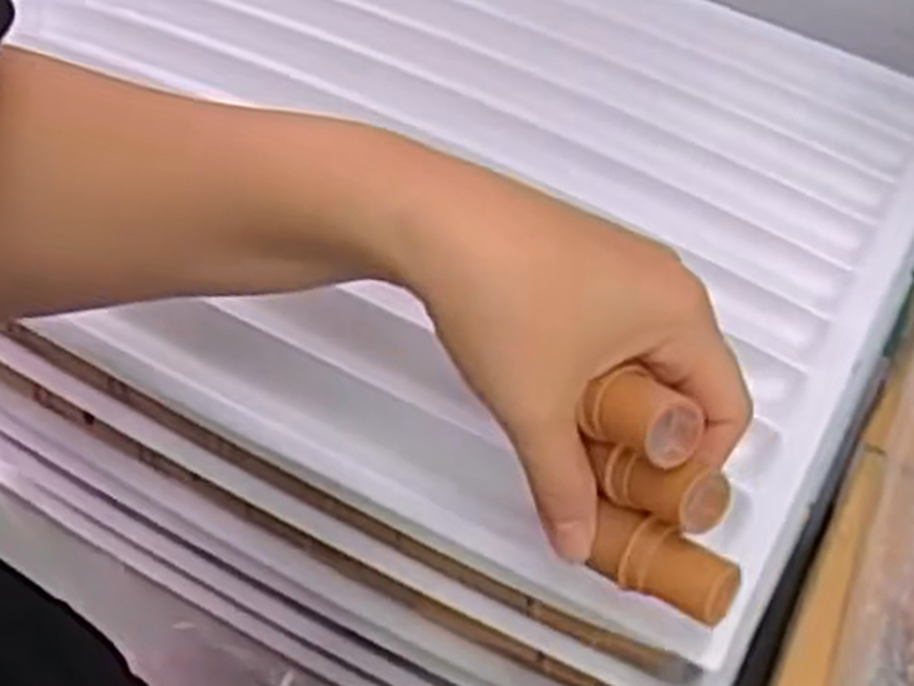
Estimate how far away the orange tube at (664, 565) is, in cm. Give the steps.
Endpoints: (594, 535), (736, 597)
True size ~ 4.7 cm
Apparent size = sqrt((736 - 594)**2 + (597 - 535)**2) = 155 px
Focal length ~ 1130 px
Distance = focal length * true size / apparent size = 1130 * 4.7 / 155 = 34.3 cm
